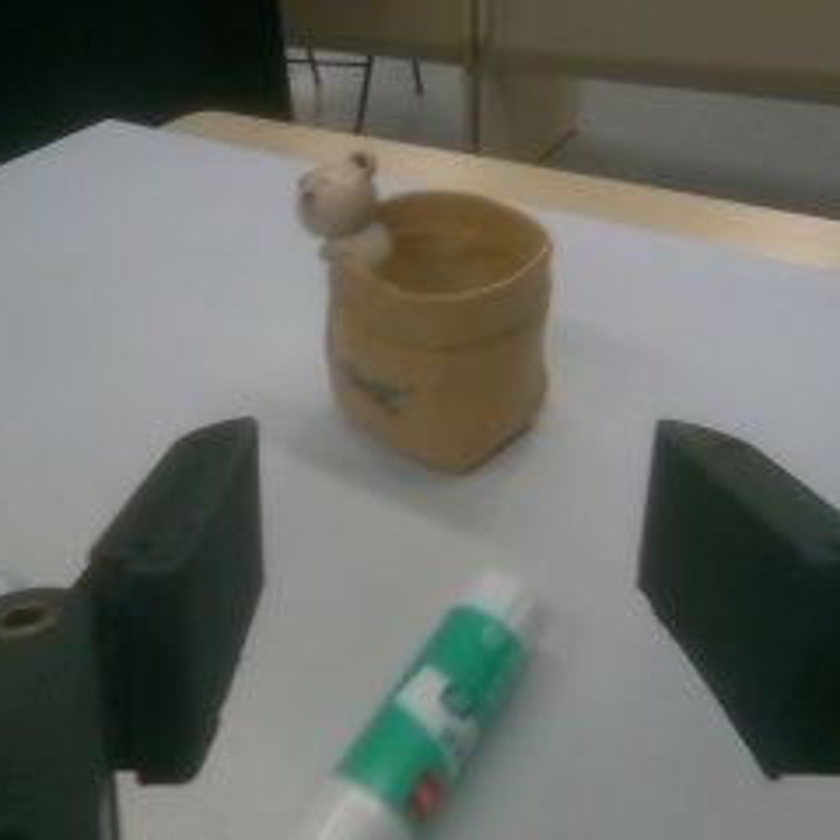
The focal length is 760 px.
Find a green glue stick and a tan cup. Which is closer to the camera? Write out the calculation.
Green glue stick: pixel (397, 771), depth ~ 17.4 cm
Tan cup: pixel (432, 316), depth ~ 23.8 cm
Depths: 17.4 < 23.8
Closer: green glue stick
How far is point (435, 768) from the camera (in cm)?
17.8
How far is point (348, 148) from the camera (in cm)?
58.9
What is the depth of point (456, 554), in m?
0.252
